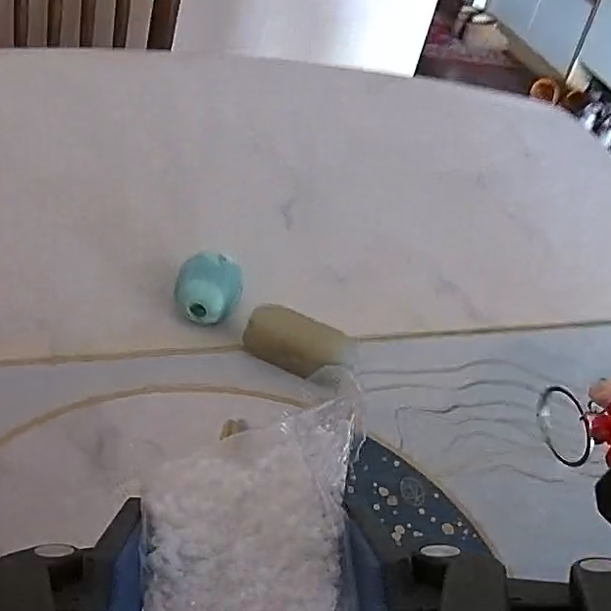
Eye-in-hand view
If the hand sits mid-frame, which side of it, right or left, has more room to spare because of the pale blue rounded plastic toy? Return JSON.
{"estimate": "right"}

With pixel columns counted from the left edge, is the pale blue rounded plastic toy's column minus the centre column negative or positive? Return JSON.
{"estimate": "negative"}

